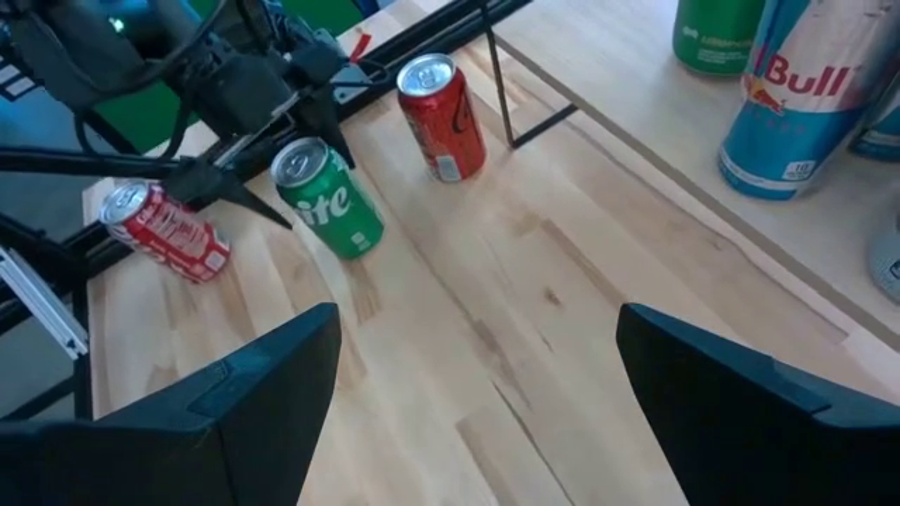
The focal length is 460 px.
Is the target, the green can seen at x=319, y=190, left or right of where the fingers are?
left
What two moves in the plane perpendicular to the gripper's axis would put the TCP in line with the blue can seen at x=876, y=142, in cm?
20.4 right; 2.7 up
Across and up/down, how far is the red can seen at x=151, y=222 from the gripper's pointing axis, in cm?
29.6 left; 7.1 down
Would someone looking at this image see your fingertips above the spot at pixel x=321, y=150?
no
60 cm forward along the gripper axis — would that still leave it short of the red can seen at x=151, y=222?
no
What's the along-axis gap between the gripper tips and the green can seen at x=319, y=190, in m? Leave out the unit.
0.297
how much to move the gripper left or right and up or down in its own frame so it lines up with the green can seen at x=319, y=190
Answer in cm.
12.5 left; 3.5 down
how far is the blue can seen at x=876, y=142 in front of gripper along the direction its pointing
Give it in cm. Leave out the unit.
13.7
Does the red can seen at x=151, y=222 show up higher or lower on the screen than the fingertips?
higher
